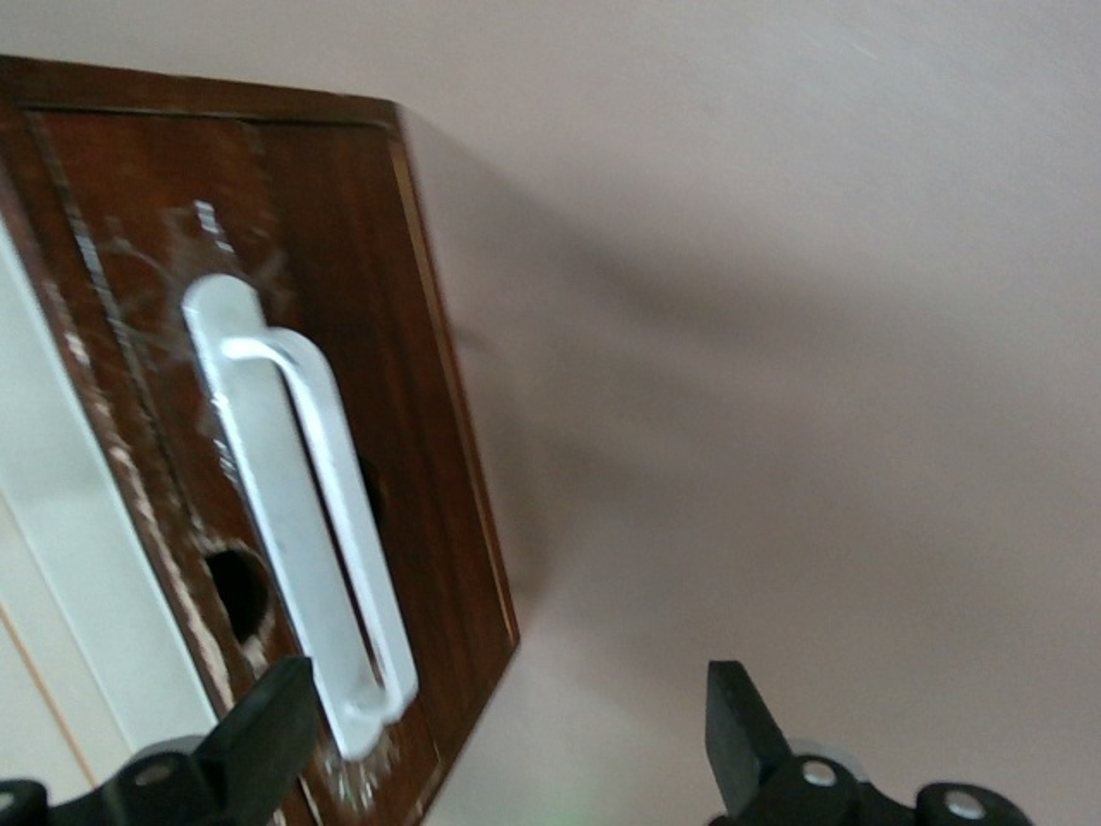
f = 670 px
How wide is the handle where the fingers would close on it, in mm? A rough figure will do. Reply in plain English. My estimate is 40 mm.
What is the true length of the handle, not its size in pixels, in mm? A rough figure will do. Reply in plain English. Somewhere around 186 mm.
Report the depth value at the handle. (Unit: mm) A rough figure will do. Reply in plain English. About 244 mm from the camera.
